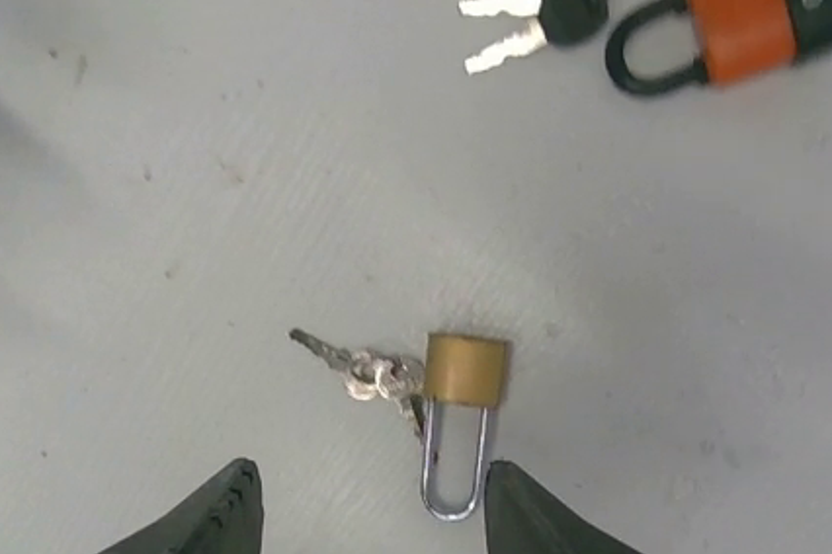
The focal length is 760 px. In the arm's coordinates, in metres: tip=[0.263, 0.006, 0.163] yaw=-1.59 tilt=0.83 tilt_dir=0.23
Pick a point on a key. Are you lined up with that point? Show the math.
Key: at (563, 10)
Spot straight below the gripper: (479, 402)
Gap right in the image ≈ 0.028 m
Gap up in the image ≈ 0.141 m
Image right, in the arm's axes = (cos(yaw), sin(yaw)) = (cos(-1.59), sin(-1.59)) = (-0.019, -1.000)
Image up, in the arm's axes = (-sin(yaw), cos(yaw)) = (1.000, -0.019)
Move = gap right · image right + gap up · image up = 0.028 · (-0.019, -1.000) + 0.141 · (1.000, -0.019) = (0.140, -0.031) m
New position = tip + move = (0.263, 0.006) + (0.140, -0.031) = (0.403, -0.025) m
Distance to move = √(0.140² + (-0.031)²) = 0.143 m
Lined up (within 0.02 m)? 0.143 ≥ 0.02, so no
